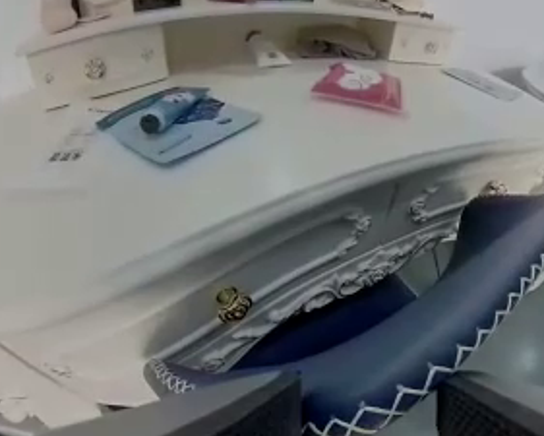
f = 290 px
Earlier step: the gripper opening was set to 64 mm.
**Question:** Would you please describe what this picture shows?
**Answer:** An ornate white table with small drawers holds a blue packet with a tube on it, a red packet and a few other items, with a dark blue chair with white stitching pulled up in front.

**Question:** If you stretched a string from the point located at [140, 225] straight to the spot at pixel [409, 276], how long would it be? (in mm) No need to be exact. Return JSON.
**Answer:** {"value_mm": 1036}

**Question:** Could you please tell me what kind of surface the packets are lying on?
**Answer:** A white desk or dressing table

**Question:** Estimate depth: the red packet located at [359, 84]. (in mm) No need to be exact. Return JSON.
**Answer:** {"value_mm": 325}

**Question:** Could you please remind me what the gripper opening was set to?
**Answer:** 64 mm

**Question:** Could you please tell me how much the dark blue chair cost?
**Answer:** Sorry, I can't tell the chair's price from the photo.

